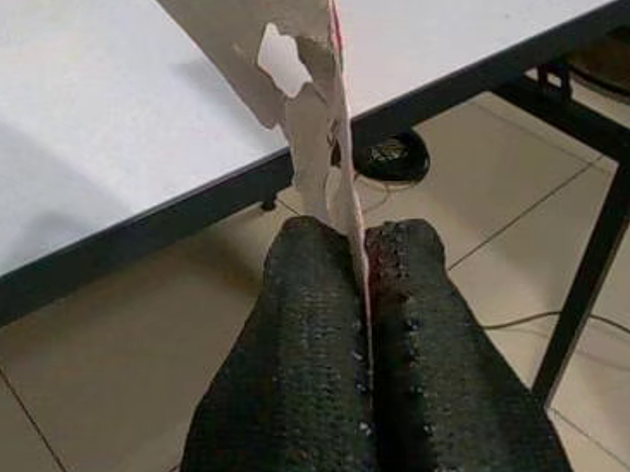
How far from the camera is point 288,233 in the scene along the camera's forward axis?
0.300 ft

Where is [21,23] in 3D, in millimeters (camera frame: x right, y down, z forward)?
(-119, -86, 277)

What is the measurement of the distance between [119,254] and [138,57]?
0.310 feet

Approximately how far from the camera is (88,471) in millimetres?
909

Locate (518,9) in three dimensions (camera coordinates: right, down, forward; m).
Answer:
(0.088, -0.097, 0.296)

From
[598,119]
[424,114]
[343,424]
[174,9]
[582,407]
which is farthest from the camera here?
[582,407]

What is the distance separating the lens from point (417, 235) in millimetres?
92

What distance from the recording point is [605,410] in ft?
3.216

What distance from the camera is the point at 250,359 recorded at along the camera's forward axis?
0.068 meters

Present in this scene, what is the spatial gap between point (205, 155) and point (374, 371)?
0.154m

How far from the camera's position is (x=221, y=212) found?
21.7 cm

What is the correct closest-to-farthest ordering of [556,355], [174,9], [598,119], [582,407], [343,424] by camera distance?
[343,424] < [174,9] < [598,119] < [556,355] < [582,407]

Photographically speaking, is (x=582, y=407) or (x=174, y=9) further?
(x=582, y=407)

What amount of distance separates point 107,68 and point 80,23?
0.039 m

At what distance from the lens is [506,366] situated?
0.073m

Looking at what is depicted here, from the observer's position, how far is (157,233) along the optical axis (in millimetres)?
203

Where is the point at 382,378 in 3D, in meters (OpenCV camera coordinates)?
(0.007, 0.014, 0.070)

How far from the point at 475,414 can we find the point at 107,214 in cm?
15.2

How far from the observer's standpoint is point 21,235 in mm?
189

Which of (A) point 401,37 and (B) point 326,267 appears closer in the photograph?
(B) point 326,267

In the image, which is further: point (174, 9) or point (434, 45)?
point (434, 45)

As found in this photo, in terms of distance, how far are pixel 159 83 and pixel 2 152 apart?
2.33 inches
